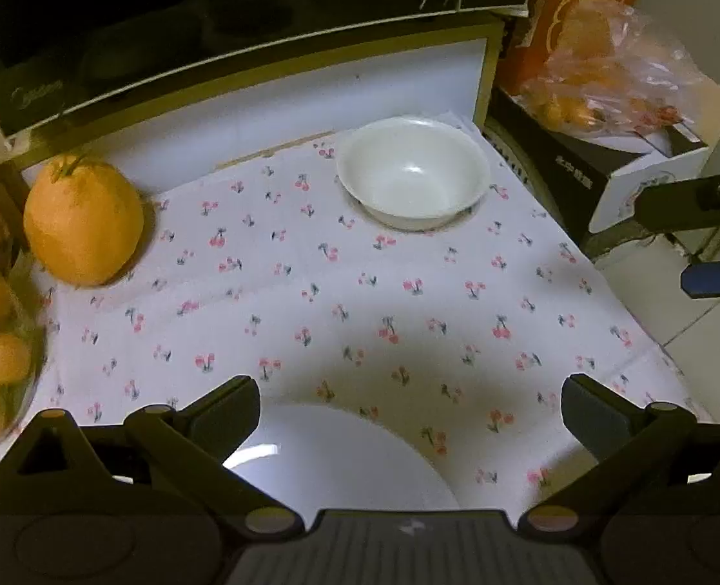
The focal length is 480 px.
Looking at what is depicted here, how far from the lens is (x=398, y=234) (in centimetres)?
35.9

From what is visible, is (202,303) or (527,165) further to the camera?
(527,165)

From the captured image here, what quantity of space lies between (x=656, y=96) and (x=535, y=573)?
638mm

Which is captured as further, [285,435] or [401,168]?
[401,168]

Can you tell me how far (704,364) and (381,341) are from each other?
24.35 inches

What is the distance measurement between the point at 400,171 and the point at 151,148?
0.708 ft

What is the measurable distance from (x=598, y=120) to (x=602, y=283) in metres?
0.314

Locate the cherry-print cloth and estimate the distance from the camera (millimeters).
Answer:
(349, 294), 326 millimeters

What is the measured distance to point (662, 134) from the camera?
565 mm

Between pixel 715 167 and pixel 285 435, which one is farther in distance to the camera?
pixel 715 167

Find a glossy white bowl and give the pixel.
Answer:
(414, 171)

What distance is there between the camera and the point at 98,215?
290mm

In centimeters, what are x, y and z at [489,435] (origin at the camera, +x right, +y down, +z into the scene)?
(7.5, 8.5, 26.8)

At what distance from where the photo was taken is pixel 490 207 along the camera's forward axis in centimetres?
37.2

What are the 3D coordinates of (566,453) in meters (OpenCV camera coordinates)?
(0.121, 0.098, 0.257)

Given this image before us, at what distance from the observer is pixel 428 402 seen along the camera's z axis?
0.282 metres

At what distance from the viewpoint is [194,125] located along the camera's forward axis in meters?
0.377

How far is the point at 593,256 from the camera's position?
0.665m

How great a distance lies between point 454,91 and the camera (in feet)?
1.540
